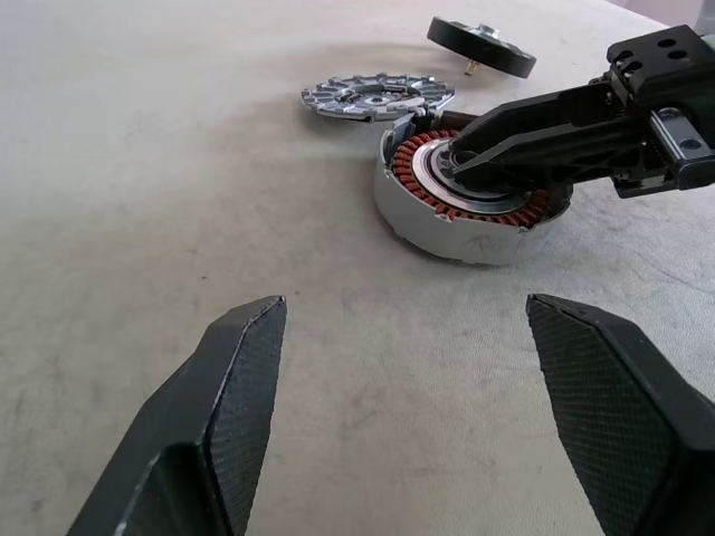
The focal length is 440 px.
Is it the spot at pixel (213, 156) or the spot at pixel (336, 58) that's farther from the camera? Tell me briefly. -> The spot at pixel (336, 58), by depth.
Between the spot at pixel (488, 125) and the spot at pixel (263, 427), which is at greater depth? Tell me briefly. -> The spot at pixel (488, 125) is farther.
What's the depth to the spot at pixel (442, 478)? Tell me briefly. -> 127 mm from the camera.
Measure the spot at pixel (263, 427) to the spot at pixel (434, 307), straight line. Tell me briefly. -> Roughly 99 mm in a straight line.
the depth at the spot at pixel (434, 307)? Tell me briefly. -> That's 172 mm.
